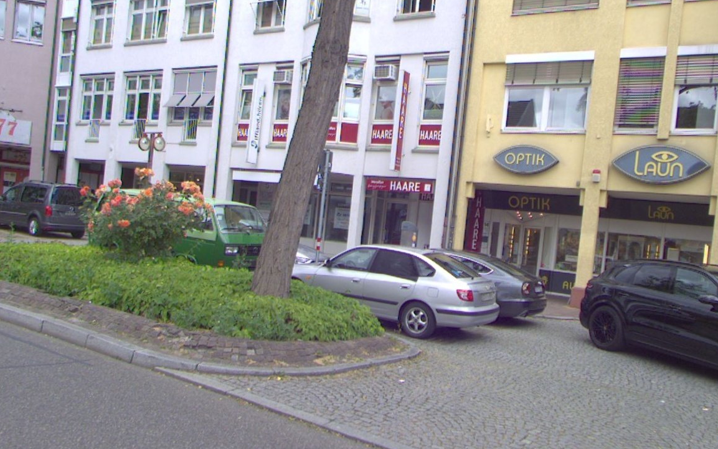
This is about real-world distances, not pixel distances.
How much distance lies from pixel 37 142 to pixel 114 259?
27877 mm

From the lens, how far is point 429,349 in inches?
364

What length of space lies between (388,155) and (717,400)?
44.9ft

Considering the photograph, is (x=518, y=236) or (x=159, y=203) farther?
(x=518, y=236)

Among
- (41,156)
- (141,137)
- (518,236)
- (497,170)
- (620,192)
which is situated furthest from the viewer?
(41,156)

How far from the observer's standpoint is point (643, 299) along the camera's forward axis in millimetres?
10076

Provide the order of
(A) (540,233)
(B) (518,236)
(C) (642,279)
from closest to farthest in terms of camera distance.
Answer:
(C) (642,279) < (B) (518,236) < (A) (540,233)

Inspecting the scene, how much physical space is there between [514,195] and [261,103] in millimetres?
9930

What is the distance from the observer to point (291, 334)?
7.15 meters

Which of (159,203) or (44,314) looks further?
(159,203)

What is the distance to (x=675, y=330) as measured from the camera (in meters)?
9.39

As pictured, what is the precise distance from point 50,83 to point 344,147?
67.3 feet

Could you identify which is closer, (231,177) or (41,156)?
(231,177)

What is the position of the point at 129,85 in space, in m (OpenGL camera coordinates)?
(-10.30, 5.99, -28.44)

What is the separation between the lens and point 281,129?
75.8ft

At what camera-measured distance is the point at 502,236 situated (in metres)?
20.6

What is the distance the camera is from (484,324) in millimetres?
10196

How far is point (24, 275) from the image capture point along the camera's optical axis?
905 centimetres

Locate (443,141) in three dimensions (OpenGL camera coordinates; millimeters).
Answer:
(2650, 2485, -19092)

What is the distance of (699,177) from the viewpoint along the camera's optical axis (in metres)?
15.2

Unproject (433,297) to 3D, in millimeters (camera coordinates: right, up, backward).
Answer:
(1229, -1160, -10008)

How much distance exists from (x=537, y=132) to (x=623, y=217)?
3767mm

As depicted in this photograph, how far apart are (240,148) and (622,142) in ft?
46.1
